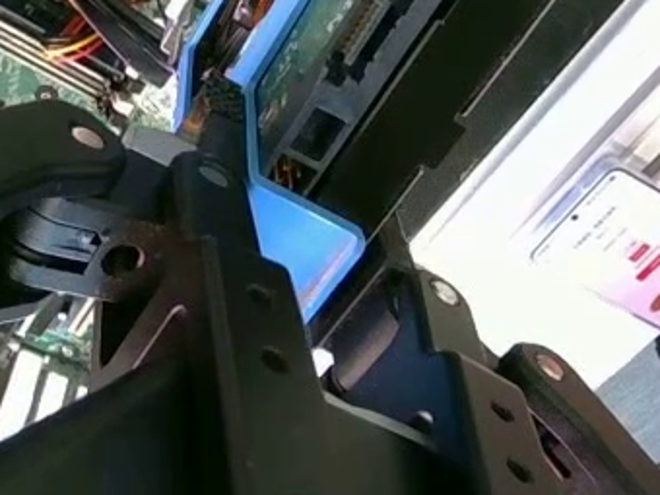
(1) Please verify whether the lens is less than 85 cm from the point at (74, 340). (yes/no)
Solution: Yes
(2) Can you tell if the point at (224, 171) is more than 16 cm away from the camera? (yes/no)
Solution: No
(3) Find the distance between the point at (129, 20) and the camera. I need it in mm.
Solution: 298
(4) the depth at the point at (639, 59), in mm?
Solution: 423
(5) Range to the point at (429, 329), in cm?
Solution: 11.5
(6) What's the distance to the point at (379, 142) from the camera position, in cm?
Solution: 13.5
